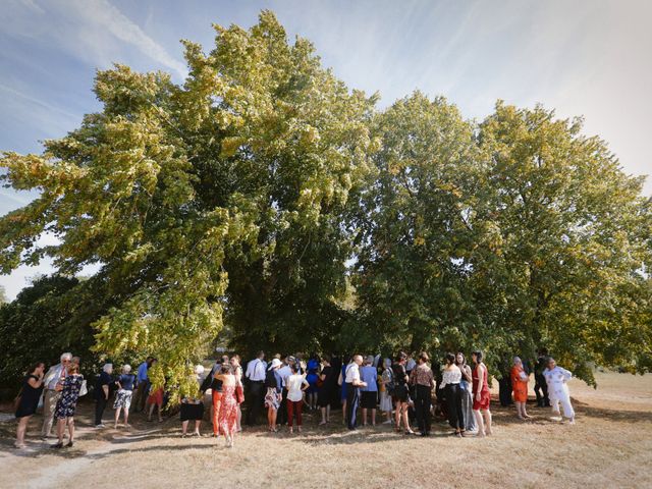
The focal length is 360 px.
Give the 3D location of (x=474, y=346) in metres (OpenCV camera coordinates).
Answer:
(4.79, 3.31, 11.53)

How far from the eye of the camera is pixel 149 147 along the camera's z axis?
993 cm

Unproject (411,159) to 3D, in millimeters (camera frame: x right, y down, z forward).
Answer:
(3398, -3398, 14250)

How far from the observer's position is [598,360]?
15859mm

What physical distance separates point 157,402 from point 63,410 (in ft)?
16.5

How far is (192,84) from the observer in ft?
35.0

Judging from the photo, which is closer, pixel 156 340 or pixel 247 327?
pixel 156 340

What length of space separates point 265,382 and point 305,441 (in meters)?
2.25

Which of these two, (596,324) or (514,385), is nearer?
(514,385)

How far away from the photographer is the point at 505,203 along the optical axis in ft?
51.3

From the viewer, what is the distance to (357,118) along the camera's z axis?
15.4 metres

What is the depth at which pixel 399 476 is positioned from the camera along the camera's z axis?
6676 mm

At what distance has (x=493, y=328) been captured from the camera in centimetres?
1284

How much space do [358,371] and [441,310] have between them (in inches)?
163

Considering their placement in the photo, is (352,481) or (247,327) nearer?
(352,481)

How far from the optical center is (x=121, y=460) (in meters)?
7.83

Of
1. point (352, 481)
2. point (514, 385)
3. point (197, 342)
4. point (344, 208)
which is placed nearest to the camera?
point (352, 481)

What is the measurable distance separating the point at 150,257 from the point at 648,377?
49153 mm

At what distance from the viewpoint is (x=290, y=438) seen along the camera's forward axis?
9938 millimetres

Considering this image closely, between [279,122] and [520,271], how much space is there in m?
10.7

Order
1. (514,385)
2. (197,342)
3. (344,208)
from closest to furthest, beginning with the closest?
(197,342), (514,385), (344,208)

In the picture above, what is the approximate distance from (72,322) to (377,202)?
38.8 feet

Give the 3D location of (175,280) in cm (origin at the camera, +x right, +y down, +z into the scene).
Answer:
(-413, 99, 980)
